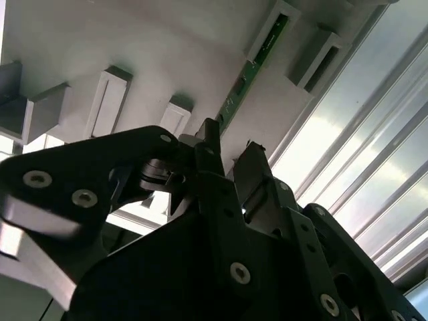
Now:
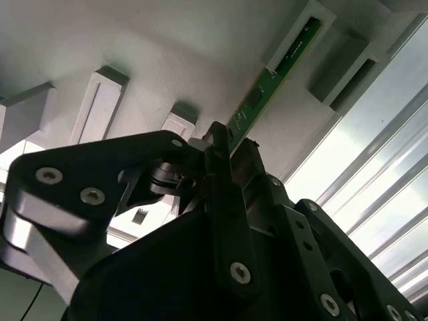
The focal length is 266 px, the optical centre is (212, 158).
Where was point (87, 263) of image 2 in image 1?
on the gripper
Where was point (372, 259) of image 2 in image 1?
[363, 232]
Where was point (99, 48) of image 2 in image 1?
[106, 51]
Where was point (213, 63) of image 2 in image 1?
[203, 58]
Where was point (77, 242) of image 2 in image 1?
on the gripper
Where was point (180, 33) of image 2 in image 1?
[173, 34]
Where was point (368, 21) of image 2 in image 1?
[334, 13]
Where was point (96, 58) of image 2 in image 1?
[103, 59]
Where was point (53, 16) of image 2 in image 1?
[67, 26]
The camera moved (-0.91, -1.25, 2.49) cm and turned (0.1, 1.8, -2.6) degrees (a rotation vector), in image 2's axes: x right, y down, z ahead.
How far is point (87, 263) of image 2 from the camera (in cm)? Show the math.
In image 1: it moves with the camera, so can't triangulate
Estimated depth ~ 6.5 cm
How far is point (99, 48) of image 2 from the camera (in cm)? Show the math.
In image 1: (106, 51)
Lens distortion: small
With the camera's turn undone = (106, 51) rotated by (-0.1, -1.8, 2.6) degrees = (101, 45)
Shift in y = 45 - 48 = -3 px, too small to triangulate
Estimated depth ~ 15.0 cm
